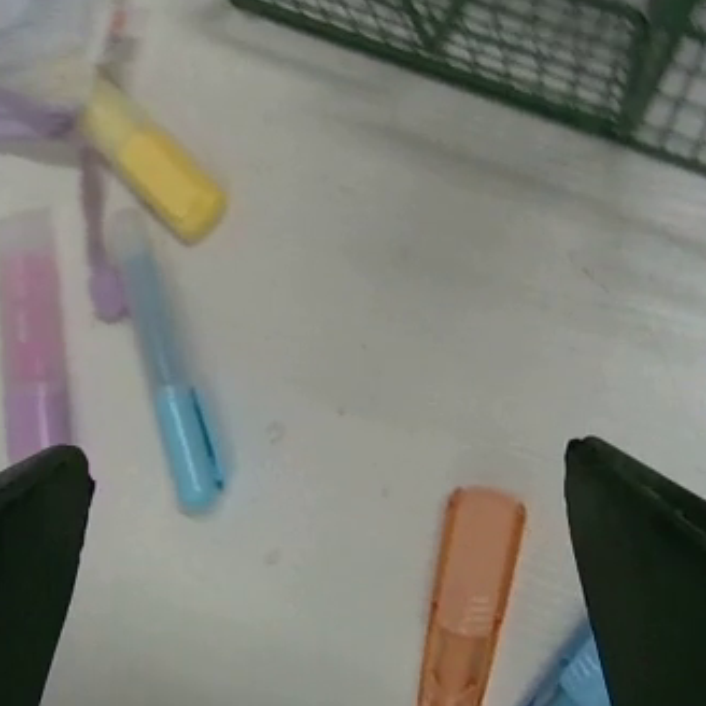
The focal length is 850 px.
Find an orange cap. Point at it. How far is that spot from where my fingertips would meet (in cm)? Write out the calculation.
Where the fingertips would meet: pixel (325, 458), depth ≈ 14.9 cm
Orange cap: pixel (470, 640), depth ≈ 28.1 cm
Ahead = object depth - fingertip depth = 28.1 - 14.9 = 13.2 cm
Right of the fingertips ≈ 4.3 cm
Down from the fingertips ≈ 7.7 cm
Straight-line distance = sqrt(ahead^2 + right^2 + down^2) = sqrt(13.2^2 + 4.3^2 + 7.7^2) = 15.9 cm
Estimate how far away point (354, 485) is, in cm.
30.8
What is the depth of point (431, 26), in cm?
32.6
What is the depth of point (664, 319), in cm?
29.3
